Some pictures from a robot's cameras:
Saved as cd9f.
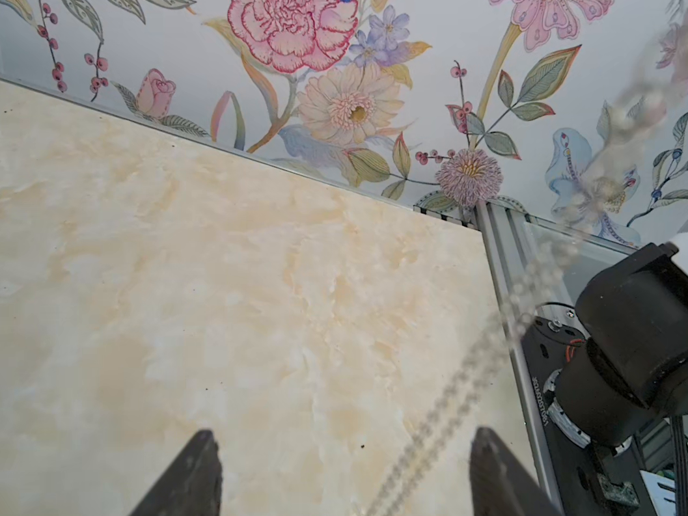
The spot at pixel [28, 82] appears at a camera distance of 0.583 metres.
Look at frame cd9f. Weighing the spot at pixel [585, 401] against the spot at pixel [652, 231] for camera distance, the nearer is the spot at pixel [585, 401].
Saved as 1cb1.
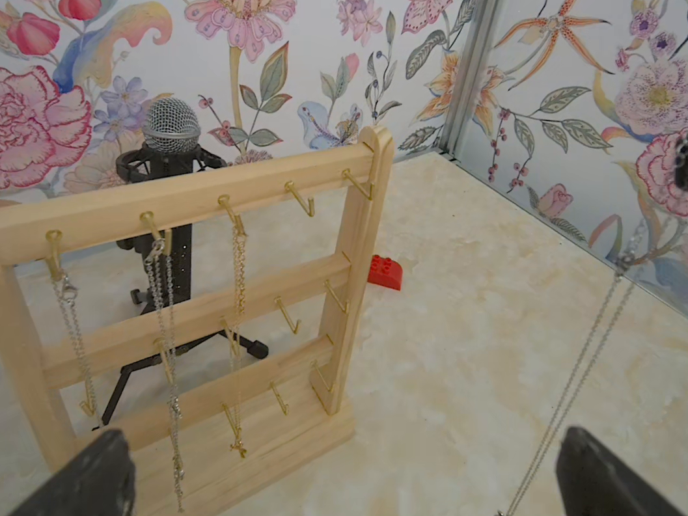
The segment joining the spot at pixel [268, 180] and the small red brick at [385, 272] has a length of 0.355 metres.
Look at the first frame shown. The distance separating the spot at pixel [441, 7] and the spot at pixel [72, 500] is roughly 0.535 metres.
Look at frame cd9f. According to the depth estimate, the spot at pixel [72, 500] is 0.255 metres from the camera.
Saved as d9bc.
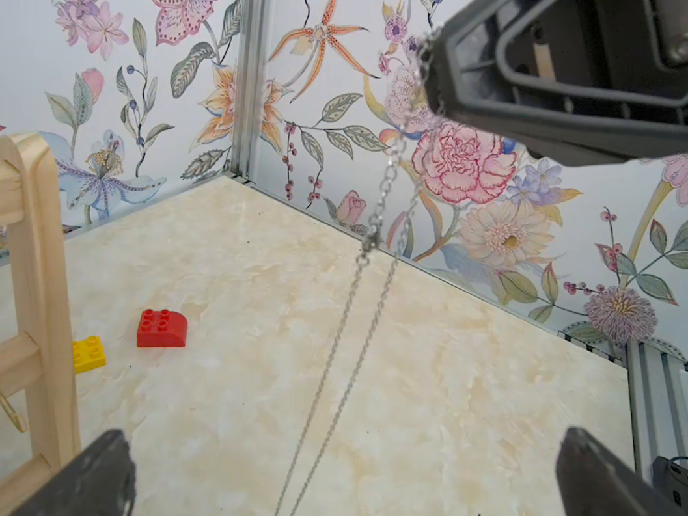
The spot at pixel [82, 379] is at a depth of 0.432 metres.
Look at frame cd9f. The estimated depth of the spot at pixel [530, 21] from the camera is 0.489 metres.
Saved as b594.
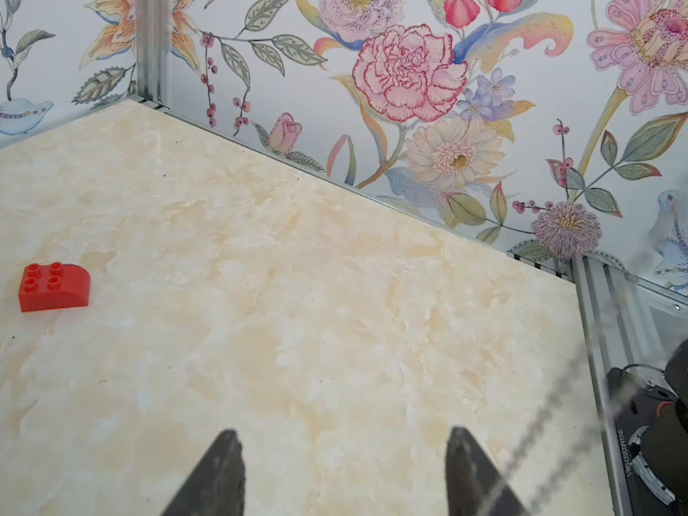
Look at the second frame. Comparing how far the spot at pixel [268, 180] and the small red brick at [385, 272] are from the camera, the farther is the small red brick at [385, 272].
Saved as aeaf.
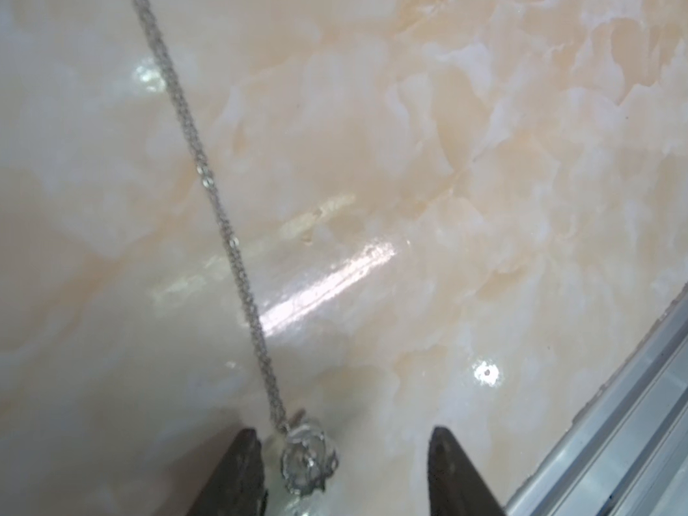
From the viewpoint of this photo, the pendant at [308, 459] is 0.112 metres away.
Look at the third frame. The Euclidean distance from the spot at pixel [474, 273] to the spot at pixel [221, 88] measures 0.543 metres.
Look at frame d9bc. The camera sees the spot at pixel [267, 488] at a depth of 0.389 metres.
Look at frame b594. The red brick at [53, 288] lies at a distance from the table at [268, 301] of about 0.181 metres.
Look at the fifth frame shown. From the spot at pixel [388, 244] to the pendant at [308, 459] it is 0.053 metres.
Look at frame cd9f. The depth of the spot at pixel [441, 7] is 0.491 metres.
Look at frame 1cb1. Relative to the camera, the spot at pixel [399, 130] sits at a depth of 0.852 metres.
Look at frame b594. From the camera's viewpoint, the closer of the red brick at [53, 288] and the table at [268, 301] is the red brick.
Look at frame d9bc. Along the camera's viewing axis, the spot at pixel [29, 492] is 0.261 metres out.
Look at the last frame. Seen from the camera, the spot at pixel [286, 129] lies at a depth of 0.098 metres.
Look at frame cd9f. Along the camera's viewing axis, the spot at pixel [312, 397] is 0.338 metres out.
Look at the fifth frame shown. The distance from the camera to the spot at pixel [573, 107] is 0.150 metres.
